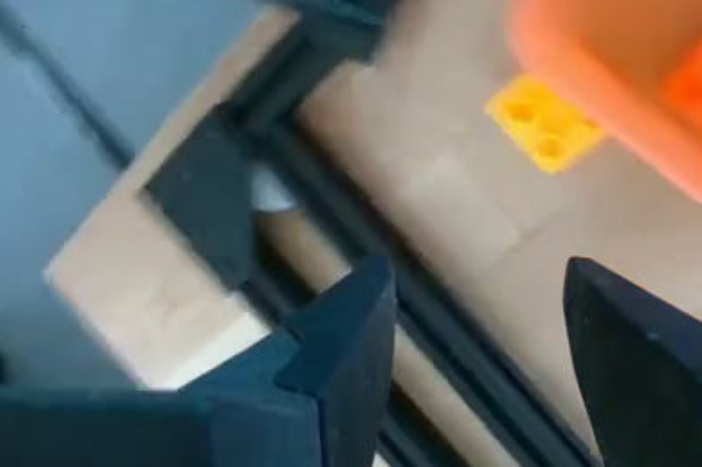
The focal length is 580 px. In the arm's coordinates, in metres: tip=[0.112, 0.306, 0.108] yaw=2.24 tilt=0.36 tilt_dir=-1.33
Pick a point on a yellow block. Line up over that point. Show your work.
Yellow block: at (544, 123)
Going straight down, the gripper lands at: (552, 177)
Error right in the picture ≈ -0.002 m
Error up in the picture ≈ 0.022 m
Picture right, in the arm's axes = (cos(yaw), sin(yaw)) = (cos(2.24), sin(2.24)) = (-0.620, 0.784)
Picture up, in the arm's axes = (-sin(yaw), cos(yaw)) = (-0.784, -0.620)
Move = error right × picture right + error up × picture up = -0.002 × (-0.620, 0.784) + 0.022 × (-0.784, -0.620) = (-0.016, -0.015) m
Goal = tip + move = (0.112, 0.306) + (-0.016, -0.015) = (0.096, 0.291) m
Length of the move = √((-0.016)² + (-0.015)²) = 0.022 m
Lined up before moving (within 0.02 m)? 0.022 ≥ 0.02, so no
